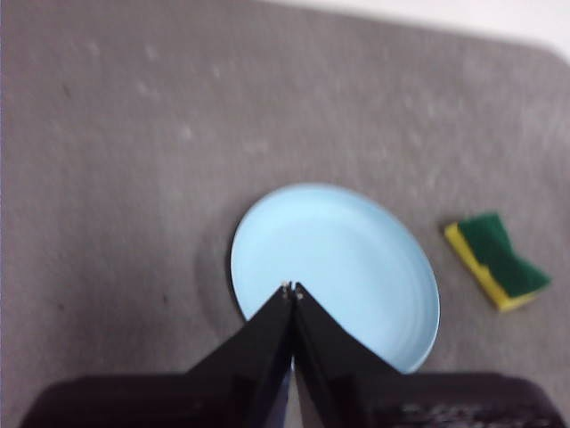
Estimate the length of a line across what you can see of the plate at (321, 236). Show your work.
Real size: about 21.0 cm
Opposite edges: (236, 233), (438, 302)
Size in the image = sqrt((438 - 236)^2 + (302 - 233)^2) = 213 px
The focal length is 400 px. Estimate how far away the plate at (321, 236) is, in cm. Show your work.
Distance from the camera = focal length * real size / size in the image = 400 * 21.0 / 213 = 39.4 cm
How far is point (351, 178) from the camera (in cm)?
48.9
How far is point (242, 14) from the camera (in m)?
0.63
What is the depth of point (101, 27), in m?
0.51
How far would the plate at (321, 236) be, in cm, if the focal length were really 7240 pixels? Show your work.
Distance from the camera = focal length * real size / size in the image = 7240 * 21.0 / 213 = 713.8 cm
